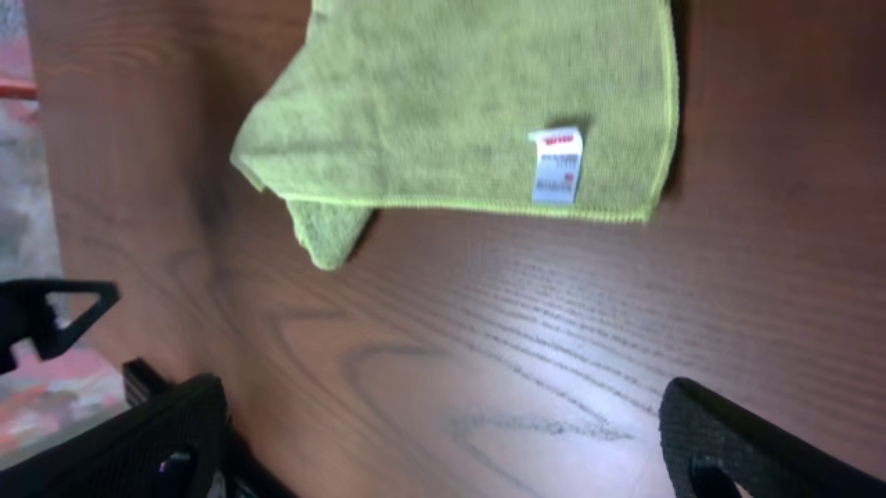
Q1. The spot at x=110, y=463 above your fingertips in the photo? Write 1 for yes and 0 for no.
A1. 0.

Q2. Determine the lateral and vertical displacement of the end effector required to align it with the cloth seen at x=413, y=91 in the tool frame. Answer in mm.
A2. You'd move 15 millimetres left and 48 millimetres up.

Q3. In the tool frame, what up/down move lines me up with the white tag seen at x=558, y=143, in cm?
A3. Shift 3.1 centimetres up.

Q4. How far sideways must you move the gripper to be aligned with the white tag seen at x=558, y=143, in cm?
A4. My estimate is 5.2 centimetres right.

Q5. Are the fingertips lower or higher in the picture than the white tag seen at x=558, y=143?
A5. In the picture, the fingertips appear lower than the white tag seen at x=558, y=143.

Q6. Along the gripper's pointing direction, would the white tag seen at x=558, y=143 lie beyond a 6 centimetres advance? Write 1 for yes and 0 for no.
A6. 1

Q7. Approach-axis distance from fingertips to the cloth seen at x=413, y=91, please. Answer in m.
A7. 0.175 metres along the approach axis.

